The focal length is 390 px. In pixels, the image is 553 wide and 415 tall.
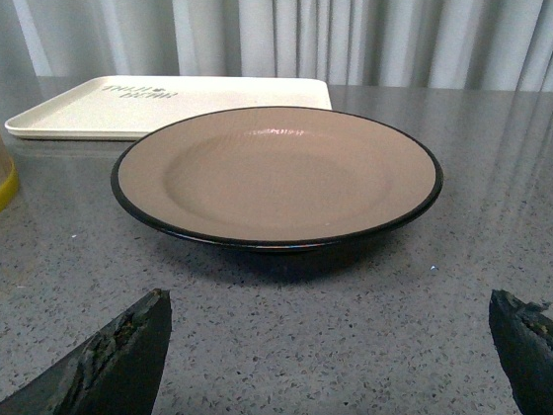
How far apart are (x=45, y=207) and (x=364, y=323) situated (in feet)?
0.88

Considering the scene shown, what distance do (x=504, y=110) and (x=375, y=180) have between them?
392 mm

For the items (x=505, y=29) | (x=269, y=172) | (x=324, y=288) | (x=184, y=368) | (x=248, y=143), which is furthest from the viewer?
(x=505, y=29)

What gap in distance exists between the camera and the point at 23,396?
0.212 ft

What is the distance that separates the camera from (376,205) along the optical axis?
246 millimetres

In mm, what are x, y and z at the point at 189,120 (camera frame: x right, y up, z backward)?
(-74, 74, -337)

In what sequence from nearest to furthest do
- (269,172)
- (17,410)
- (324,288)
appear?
(17,410) < (324,288) < (269,172)

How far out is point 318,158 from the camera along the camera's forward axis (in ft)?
1.12

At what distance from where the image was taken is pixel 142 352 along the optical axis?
0.09m

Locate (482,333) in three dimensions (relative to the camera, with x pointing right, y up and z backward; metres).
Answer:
(0.109, -0.067, -0.203)

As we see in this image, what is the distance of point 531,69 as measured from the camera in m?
0.65

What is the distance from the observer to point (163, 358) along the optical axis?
0.316 ft

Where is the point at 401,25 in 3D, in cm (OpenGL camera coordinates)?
(20.3, 29.7, -63.4)

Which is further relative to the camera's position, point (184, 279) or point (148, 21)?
point (148, 21)

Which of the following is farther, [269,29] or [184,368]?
[269,29]

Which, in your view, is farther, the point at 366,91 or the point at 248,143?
the point at 366,91

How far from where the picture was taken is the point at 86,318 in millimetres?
218

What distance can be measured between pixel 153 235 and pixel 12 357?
113mm

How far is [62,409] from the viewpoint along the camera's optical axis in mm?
62

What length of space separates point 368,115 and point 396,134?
0.772ft

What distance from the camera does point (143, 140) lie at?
0.998 feet

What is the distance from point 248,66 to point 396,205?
0.54 meters
